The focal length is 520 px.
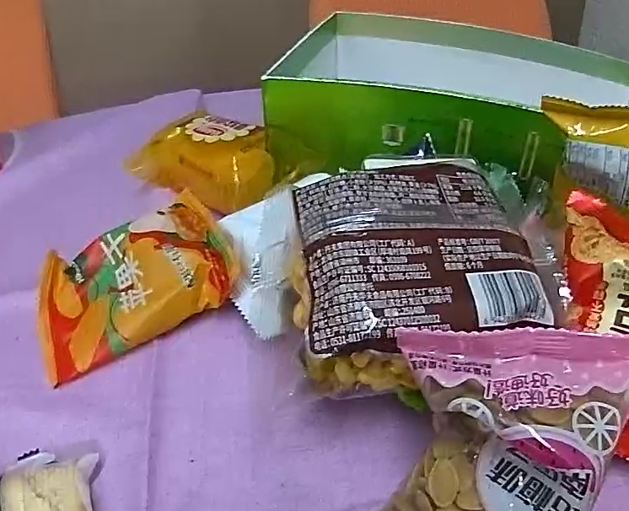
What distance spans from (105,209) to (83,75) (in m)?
0.557

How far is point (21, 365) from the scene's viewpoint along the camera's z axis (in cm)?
20.3

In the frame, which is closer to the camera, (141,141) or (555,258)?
(555,258)

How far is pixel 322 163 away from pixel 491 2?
552 mm

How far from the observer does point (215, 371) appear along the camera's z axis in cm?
19.9

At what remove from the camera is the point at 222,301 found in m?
0.216

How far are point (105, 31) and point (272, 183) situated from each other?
0.602 metres

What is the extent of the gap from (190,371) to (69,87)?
28.10 inches

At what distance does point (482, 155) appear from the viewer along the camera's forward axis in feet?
0.881

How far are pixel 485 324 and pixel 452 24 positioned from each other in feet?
1.159

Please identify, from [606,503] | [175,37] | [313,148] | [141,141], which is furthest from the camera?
[175,37]

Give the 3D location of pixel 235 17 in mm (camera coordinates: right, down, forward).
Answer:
(-117, -369, 731)

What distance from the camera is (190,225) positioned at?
0.788 ft

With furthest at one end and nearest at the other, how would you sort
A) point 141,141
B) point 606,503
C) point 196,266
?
point 141,141, point 196,266, point 606,503

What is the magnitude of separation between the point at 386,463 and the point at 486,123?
18.2 centimetres

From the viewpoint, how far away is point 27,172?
357 mm

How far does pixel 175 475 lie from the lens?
0.533 ft

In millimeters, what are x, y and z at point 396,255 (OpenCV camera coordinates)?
(26, 0, 166)

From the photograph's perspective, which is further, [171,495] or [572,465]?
[171,495]

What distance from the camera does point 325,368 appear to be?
0.537 ft

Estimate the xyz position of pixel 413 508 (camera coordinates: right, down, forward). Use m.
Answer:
(0.031, 0.076, 0.142)

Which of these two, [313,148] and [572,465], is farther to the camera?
[313,148]

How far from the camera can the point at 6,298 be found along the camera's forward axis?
0.241 metres
